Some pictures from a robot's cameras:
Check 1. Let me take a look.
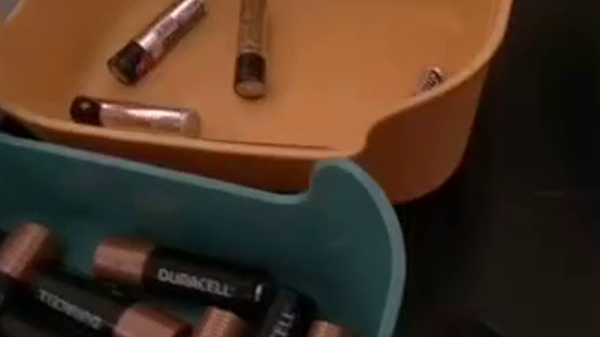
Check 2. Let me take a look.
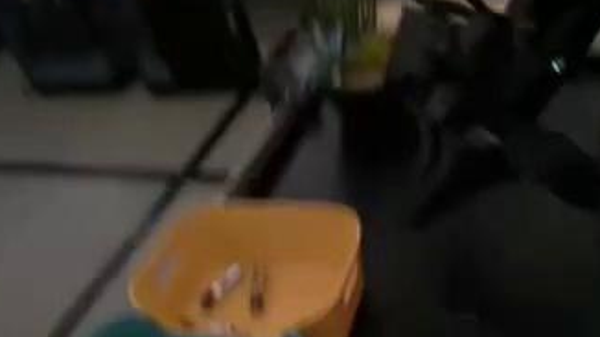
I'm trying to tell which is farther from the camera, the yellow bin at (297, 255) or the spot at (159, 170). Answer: The spot at (159, 170).
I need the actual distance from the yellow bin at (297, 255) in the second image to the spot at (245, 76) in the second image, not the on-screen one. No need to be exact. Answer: Looks like 216 cm.
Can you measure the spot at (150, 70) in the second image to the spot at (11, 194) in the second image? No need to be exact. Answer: About 73 cm.
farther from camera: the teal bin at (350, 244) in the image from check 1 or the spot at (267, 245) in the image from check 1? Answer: That's the spot at (267, 245) in the image from check 1.
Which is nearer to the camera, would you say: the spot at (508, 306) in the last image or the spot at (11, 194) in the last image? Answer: The spot at (508, 306) in the last image sits closer.
